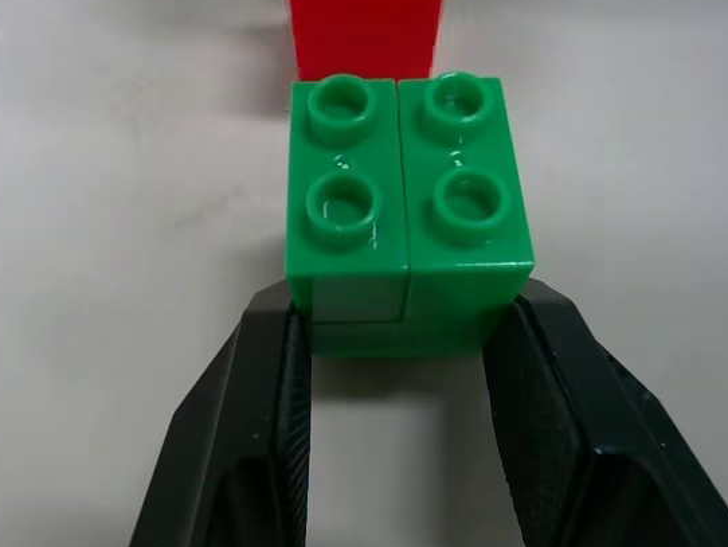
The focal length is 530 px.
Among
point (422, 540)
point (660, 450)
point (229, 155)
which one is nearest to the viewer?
point (660, 450)

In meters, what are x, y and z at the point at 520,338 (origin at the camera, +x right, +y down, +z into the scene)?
(0.024, 0.010, 0.081)

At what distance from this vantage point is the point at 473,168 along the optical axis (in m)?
0.08

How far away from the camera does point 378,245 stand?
0.08 metres

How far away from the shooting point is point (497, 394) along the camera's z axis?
95 millimetres

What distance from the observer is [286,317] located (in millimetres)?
83

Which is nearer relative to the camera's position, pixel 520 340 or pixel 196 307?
pixel 520 340

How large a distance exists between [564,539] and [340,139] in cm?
6.4

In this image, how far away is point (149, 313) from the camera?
10.5 centimetres

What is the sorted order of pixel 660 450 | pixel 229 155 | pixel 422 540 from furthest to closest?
pixel 229 155
pixel 422 540
pixel 660 450

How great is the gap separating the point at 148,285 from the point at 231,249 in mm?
19

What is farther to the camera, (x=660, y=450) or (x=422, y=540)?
(x=422, y=540)

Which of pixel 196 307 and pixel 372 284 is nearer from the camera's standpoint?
pixel 372 284

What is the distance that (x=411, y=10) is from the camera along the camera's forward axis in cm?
9.8

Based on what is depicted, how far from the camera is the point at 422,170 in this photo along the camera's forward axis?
0.08 meters

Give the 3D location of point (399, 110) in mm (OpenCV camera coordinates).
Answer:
(6, -27, 87)

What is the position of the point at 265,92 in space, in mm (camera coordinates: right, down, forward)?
(-25, -46, 133)

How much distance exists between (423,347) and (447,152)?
0.111 ft

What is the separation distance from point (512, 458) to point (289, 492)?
40 millimetres

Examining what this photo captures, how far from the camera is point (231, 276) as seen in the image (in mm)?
108

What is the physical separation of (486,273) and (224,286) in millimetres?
55

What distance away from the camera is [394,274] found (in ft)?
0.25
